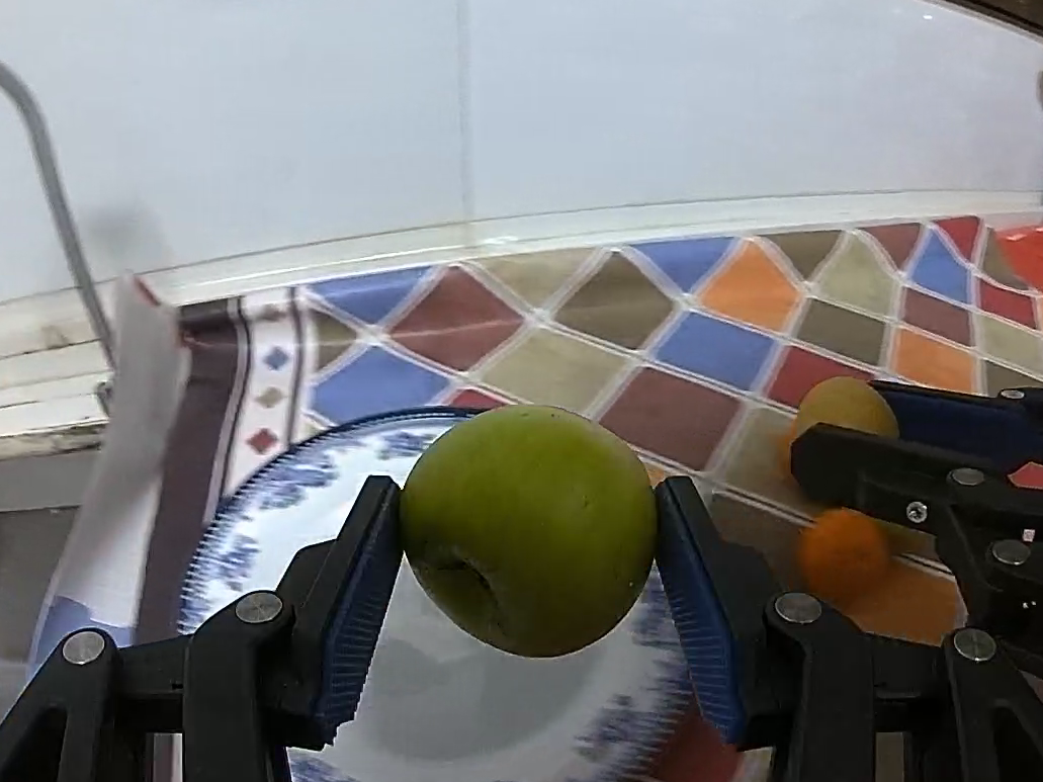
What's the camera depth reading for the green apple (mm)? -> 97 mm.
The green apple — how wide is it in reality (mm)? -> 46 mm.
